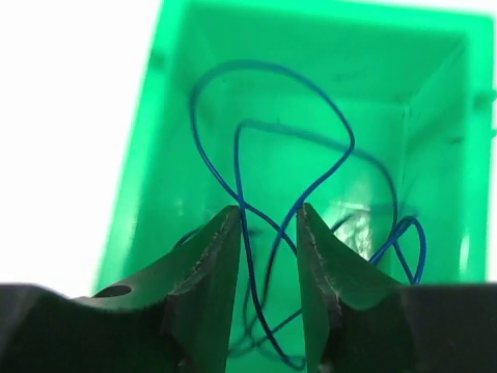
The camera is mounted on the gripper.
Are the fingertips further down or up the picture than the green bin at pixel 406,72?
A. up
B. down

B.

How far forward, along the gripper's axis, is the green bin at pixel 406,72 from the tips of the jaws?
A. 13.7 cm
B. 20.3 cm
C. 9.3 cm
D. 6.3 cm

D.

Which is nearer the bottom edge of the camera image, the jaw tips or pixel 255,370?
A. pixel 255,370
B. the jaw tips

A.

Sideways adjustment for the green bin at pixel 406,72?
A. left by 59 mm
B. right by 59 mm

B.

